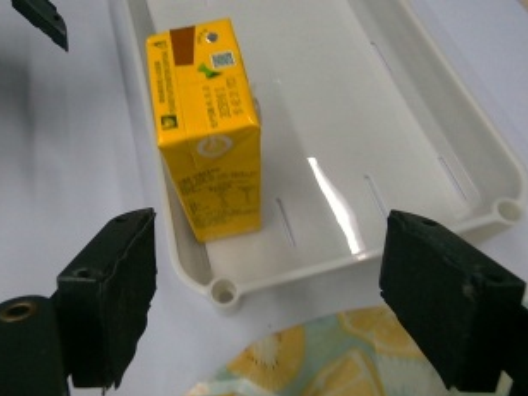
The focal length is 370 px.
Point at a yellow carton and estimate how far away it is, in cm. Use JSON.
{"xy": [206, 119], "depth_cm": 14.7}
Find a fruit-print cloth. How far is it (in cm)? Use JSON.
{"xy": [343, 364], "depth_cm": 14.7}
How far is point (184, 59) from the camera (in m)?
0.16
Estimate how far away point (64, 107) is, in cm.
29.5
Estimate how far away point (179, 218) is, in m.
0.22
